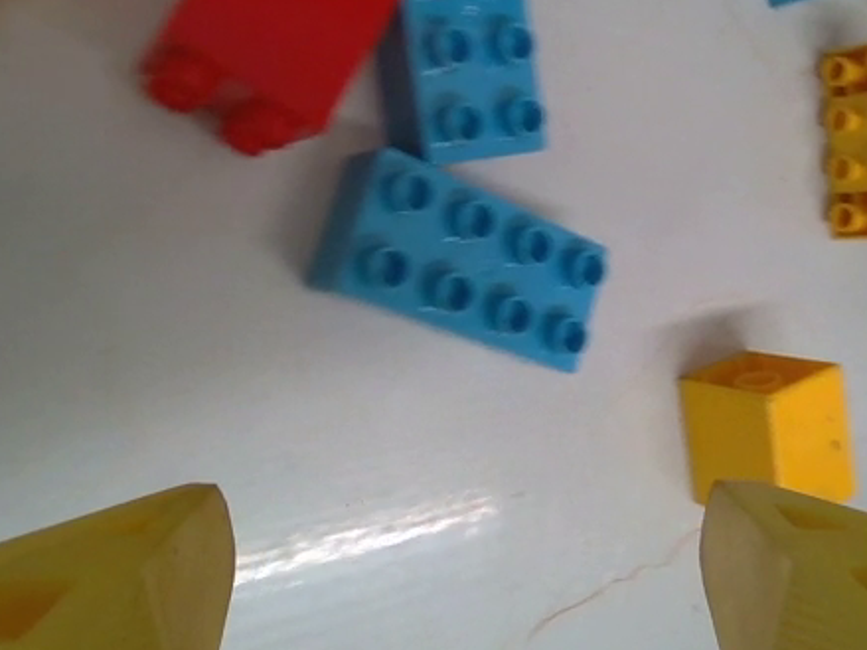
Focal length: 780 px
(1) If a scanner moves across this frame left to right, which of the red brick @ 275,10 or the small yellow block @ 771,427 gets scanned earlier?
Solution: the red brick
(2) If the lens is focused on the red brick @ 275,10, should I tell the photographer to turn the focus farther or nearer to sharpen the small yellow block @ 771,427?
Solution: farther
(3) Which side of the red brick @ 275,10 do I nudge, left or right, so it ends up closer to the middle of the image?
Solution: left
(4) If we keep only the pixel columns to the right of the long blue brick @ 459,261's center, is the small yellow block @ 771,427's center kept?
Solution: yes
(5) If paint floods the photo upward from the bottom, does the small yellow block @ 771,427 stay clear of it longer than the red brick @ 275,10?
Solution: no
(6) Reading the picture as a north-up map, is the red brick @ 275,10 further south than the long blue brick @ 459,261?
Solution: no
